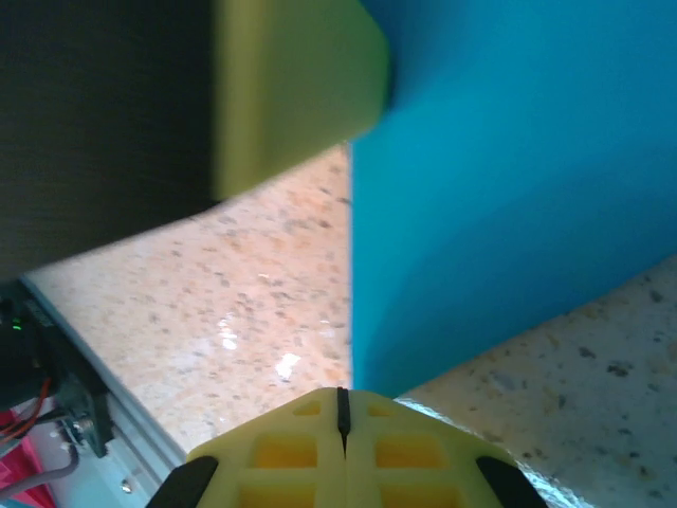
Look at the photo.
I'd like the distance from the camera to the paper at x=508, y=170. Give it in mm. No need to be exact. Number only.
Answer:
68
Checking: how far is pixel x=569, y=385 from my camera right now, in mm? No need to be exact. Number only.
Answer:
71
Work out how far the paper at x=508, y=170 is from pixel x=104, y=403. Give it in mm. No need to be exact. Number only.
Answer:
289
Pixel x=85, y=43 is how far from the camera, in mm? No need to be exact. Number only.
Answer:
41
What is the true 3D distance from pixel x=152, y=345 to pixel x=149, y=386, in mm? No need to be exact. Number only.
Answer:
33
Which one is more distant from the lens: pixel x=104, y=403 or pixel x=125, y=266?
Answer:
pixel x=104, y=403
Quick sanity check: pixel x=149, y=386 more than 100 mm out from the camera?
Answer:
yes
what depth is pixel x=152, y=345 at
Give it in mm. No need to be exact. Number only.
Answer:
191
